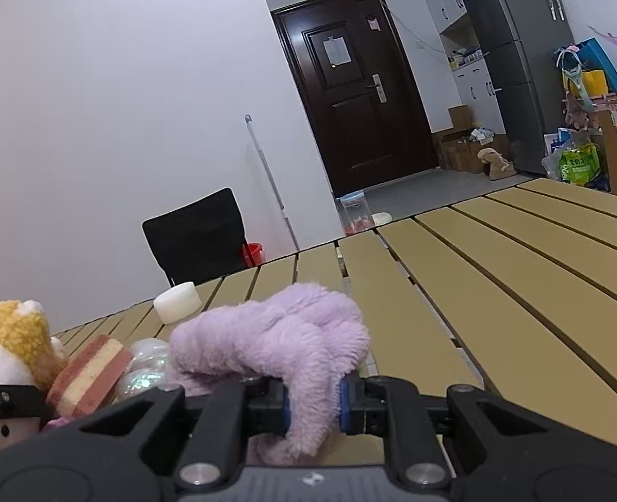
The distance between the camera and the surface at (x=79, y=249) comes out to 1.82 metres.
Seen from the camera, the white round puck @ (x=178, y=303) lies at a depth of 0.47 metres.
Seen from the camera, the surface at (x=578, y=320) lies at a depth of 0.20 metres.
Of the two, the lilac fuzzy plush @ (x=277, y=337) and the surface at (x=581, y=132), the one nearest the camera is the lilac fuzzy plush @ (x=277, y=337).
